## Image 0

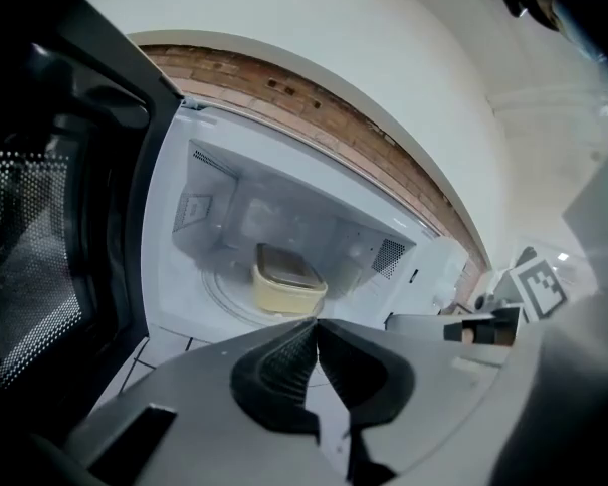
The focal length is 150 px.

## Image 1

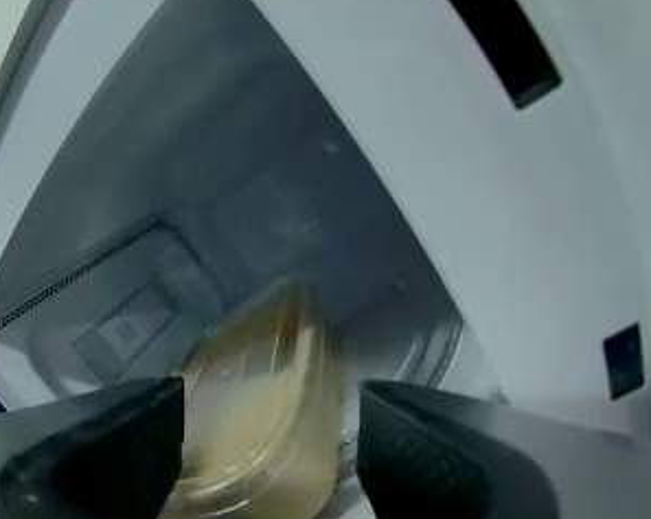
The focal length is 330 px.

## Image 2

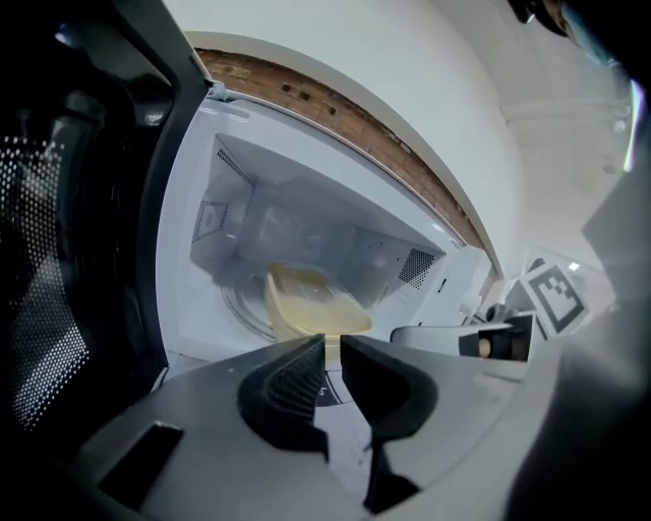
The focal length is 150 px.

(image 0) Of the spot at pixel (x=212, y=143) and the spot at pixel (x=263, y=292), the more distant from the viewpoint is the spot at pixel (x=263, y=292).
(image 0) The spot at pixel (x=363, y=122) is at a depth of 0.53 meters.
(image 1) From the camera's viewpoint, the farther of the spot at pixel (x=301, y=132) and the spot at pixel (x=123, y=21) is the spot at pixel (x=301, y=132).
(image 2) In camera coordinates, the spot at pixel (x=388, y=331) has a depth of 0.24 meters.
